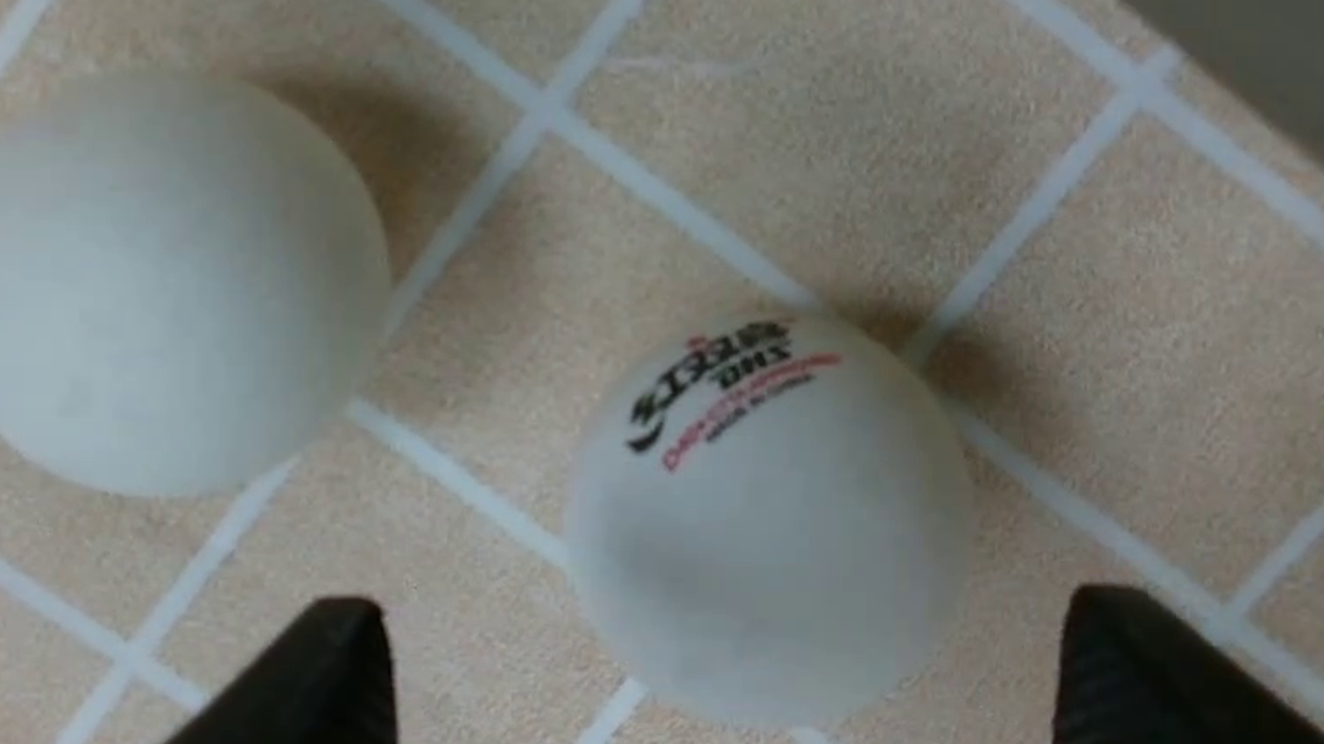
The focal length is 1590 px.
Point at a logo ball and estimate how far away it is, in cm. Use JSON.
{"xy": [771, 523], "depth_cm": 13.7}
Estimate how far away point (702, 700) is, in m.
0.14
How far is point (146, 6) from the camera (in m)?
0.16
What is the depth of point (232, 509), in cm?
17.6
